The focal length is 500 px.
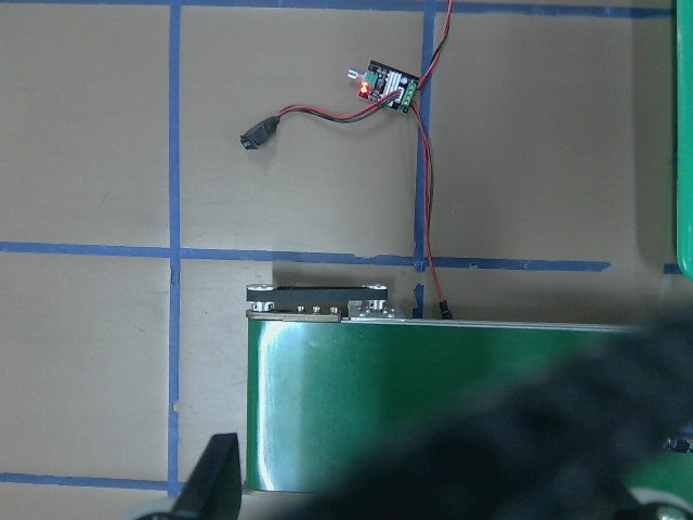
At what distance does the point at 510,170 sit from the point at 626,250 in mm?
137

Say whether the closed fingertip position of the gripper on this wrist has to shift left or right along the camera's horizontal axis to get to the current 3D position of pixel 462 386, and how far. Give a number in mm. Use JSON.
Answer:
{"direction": "right", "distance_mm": 83}

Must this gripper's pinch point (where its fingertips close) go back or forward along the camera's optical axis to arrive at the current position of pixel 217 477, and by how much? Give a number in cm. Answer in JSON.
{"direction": "back", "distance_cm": 3.7}

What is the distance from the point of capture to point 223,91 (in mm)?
483

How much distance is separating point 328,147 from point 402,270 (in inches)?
5.45

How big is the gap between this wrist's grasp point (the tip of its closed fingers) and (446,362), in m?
0.274

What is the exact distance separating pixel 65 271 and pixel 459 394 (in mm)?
397

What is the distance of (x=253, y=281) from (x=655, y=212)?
394 millimetres

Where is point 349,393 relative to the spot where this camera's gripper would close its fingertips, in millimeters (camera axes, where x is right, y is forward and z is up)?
(-13, 268, -55)

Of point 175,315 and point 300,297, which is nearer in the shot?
point 300,297

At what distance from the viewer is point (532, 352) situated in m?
0.420

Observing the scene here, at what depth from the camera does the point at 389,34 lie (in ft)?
1.558

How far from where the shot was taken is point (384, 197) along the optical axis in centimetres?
48.6

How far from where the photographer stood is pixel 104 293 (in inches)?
19.73

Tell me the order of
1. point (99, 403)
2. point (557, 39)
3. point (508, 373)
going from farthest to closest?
1. point (99, 403)
2. point (557, 39)
3. point (508, 373)

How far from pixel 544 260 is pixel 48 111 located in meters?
0.505

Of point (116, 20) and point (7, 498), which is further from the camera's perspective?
point (7, 498)

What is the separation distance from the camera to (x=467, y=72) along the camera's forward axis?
0.477m

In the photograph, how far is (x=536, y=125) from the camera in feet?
1.570

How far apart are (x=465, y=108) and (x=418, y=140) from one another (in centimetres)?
5.3

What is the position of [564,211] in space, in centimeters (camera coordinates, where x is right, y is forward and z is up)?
(20.7, 48.4, 4.8)

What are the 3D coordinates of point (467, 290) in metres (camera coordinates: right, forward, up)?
(0.115, 0.492, -0.028)

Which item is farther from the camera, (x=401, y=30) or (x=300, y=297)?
(x=401, y=30)

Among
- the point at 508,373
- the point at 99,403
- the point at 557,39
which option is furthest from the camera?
the point at 99,403

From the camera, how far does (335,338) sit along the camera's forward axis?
0.425 meters

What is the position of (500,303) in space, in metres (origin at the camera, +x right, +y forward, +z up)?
(0.148, 0.492, -0.041)

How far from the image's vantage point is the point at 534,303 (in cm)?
49.1
